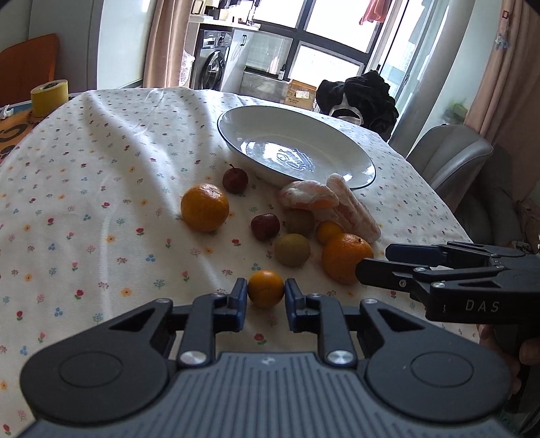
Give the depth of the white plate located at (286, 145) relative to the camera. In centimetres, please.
34.7 centimetres
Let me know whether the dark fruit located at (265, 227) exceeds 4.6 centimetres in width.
no
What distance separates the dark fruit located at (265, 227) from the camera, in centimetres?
20.4 centimetres
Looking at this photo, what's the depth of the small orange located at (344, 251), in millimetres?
189 millimetres
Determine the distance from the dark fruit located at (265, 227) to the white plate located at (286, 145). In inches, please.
7.3 inches
